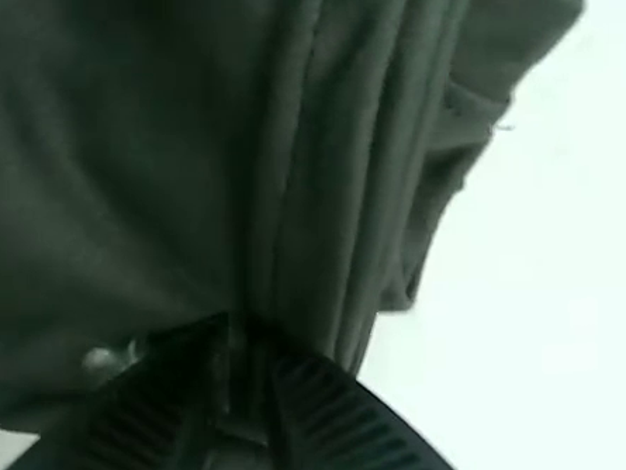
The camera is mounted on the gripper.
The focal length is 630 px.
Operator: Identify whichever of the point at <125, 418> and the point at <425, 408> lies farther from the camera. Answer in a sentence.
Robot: I think the point at <425, 408>.
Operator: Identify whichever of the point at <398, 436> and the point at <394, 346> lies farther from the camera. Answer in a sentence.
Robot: I think the point at <394, 346>.
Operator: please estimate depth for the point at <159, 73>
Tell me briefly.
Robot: Roughly 0.11 metres.
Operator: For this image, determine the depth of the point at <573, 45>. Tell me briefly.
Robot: About 0.11 metres from the camera.
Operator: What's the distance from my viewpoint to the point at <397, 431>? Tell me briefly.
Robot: 0.10 metres from the camera.
